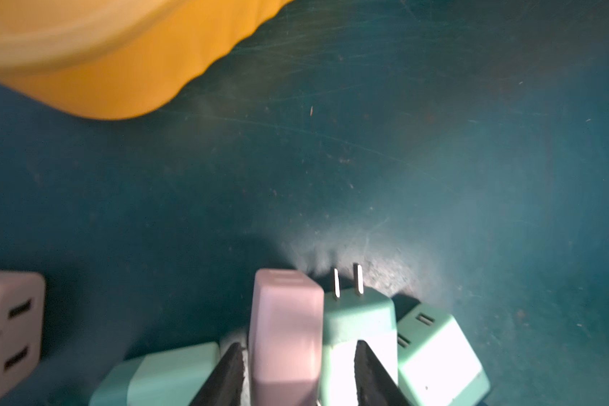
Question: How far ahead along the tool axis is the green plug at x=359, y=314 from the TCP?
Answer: 1.2cm

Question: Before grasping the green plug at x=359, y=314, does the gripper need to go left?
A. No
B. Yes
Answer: A. No

